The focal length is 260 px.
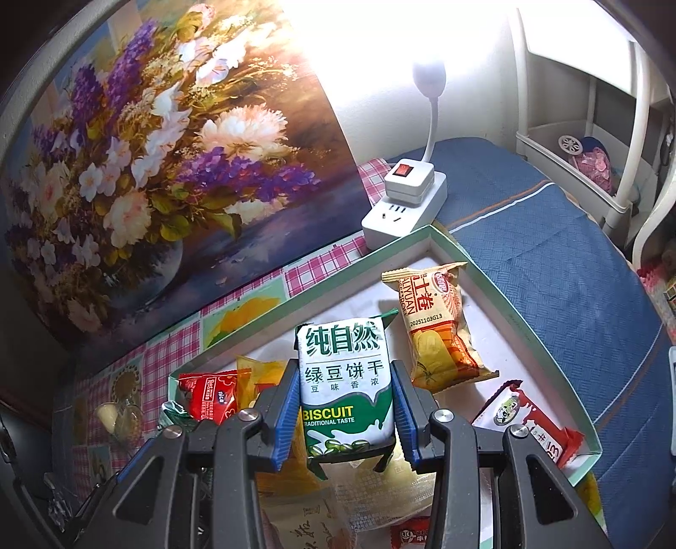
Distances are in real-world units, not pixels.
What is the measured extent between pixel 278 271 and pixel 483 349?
0.712 ft

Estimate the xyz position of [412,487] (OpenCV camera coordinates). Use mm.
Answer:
(37, 99, 105)

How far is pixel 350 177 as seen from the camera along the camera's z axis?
234 millimetres

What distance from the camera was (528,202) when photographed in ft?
0.733

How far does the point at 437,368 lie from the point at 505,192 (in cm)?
23.2

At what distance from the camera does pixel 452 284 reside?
0.163 meters

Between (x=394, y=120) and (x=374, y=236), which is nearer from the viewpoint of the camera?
(x=374, y=236)

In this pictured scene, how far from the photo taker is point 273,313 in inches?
8.39

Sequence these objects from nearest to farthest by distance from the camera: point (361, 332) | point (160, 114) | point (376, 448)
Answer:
point (376, 448) → point (361, 332) → point (160, 114)

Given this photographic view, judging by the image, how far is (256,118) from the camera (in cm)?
18.1

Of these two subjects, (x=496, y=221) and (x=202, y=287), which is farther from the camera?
(x=202, y=287)

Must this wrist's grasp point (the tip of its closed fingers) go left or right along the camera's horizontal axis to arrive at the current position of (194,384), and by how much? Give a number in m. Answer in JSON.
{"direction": "left", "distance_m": 0.125}

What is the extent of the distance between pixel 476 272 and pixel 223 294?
26.4 cm

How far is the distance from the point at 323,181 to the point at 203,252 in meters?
0.146

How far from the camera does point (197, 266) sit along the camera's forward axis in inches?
10.02

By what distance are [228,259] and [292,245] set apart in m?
0.071

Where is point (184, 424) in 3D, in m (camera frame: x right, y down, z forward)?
(-0.099, 0.080, 0.127)

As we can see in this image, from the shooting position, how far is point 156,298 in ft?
0.866

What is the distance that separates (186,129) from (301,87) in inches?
4.35

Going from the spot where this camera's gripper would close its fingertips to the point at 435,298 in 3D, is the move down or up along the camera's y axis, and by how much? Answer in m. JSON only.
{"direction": "up", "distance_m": 0.036}

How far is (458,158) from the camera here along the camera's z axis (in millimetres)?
297

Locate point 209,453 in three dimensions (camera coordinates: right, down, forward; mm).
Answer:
(-41, 48, 62)

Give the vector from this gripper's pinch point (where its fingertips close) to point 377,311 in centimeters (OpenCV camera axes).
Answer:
(2.8, -2.5, 8.4)

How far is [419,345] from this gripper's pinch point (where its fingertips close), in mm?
52

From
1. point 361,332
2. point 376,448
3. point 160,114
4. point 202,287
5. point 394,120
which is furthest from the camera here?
point 394,120

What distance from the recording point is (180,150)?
17.9 centimetres

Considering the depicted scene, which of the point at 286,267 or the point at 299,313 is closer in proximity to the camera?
the point at 299,313
